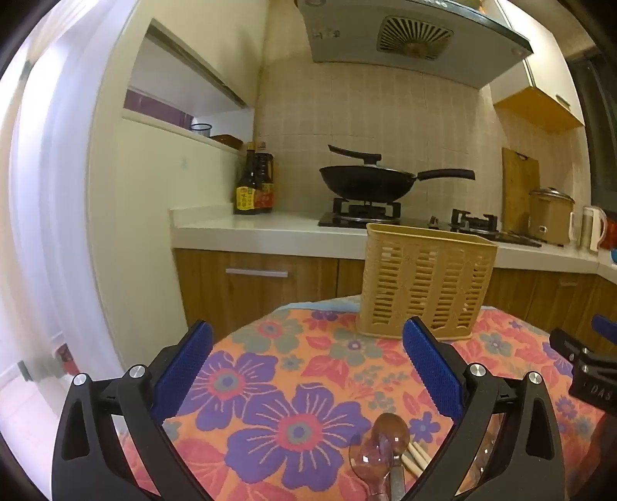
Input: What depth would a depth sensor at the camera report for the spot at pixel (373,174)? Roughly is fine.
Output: 61 centimetres
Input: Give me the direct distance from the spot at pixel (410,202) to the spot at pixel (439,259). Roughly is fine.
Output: 83 centimetres
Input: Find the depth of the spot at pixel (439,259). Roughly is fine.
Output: 26 centimetres
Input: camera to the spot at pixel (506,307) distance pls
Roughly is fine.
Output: 48 centimetres
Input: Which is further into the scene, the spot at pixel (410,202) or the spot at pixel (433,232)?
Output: The spot at pixel (410,202)
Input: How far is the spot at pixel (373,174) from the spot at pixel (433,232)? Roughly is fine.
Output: 35 centimetres
